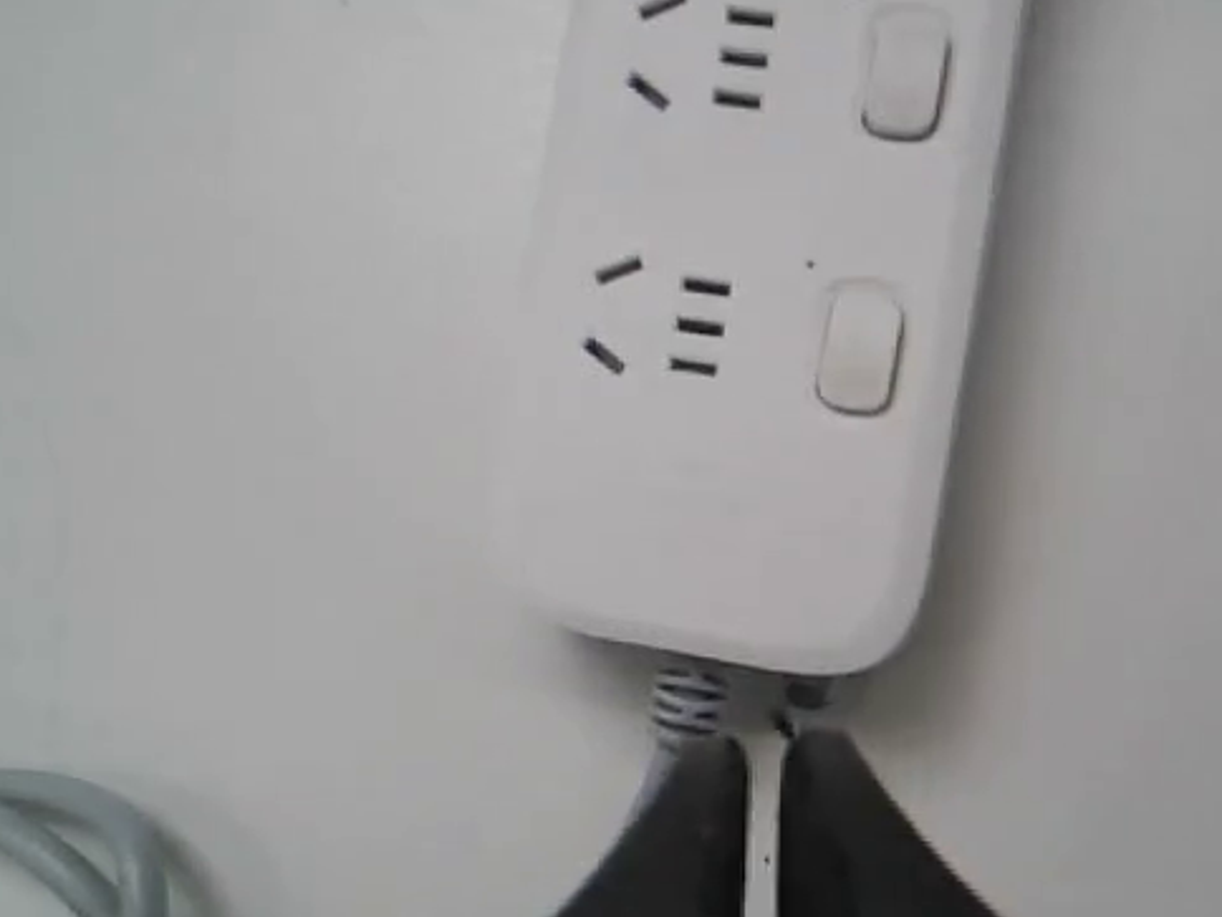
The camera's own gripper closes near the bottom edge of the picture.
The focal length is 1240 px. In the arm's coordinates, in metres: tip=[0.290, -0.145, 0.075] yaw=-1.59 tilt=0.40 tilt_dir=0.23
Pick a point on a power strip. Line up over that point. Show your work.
Power strip: at (768, 193)
Spot straight below the gripper: (819, 744)
Offset right in the picture ~ -0.006 m
Offset up in the picture ~ 0.087 m
Picture right, in the arm's axes = (cos(yaw), sin(yaw)) = (cos(-1.59), sin(-1.59)) = (-0.019, -1.000)
Picture up, in the arm's axes = (-sin(yaw), cos(yaw)) = (1.000, -0.019)
Move = offset right * picture right + offset up * picture up = -0.006 * (-0.019, -1.000) + 0.087 * (1.000, -0.019) = (0.087, 0.004) m
Goal = tip + move = (0.290, -0.145) + (0.087, 0.004) = (0.377, -0.141) m
Length of the move = sqrt(0.087**2 + 0.004**2) = 0.087 m
Lined up before the move (within 0.02 m)? 0.087 >= 0.02, so no
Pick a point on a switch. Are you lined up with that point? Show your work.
Switch: at (907, 74)
Spot straight below the gripper: (819, 744)
Offset right in the picture ~ 0.015 m
Offset up in the picture ~ 0.104 m
Picture right, in the arm's axes = (cos(yaw), sin(yaw)) = (cos(-1.59), sin(-1.59)) = (-0.019, -1.000)
Picture up, in the arm's axes = (-sin(yaw), cos(yaw)) = (1.000, -0.019)
Move = offset right * picture right + offset up * picture up = 0.015 * (-0.019, -1.000) + 0.104 * (1.000, -0.019) = (0.104, -0.017) m
Goal = tip + move = (0.290, -0.145) + (0.104, -0.017) = (0.394, -0.162) m
Length of the move = sqrt(0.104**2 + (-0.017)**2) = 0.105 m
Lined up (within 0.02 m)? 0.105 >= 0.02, so no
